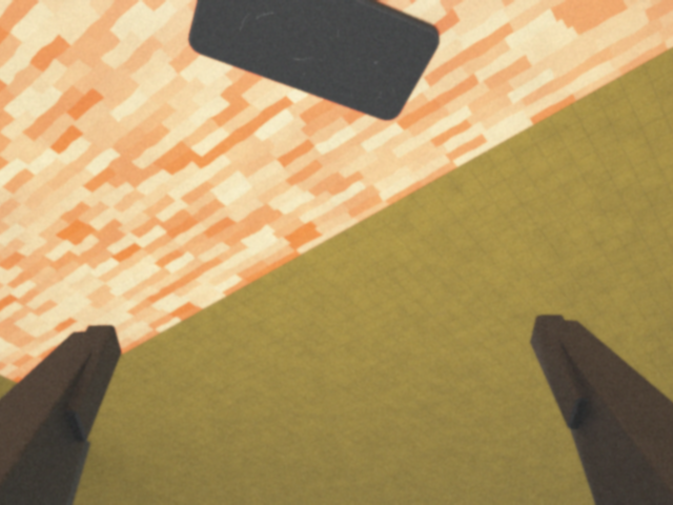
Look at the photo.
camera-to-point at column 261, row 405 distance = 1.98 m
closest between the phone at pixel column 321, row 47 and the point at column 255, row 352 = the phone at pixel column 321, row 47
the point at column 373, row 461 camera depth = 2.29 m
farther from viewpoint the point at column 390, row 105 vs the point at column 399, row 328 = the point at column 399, row 328
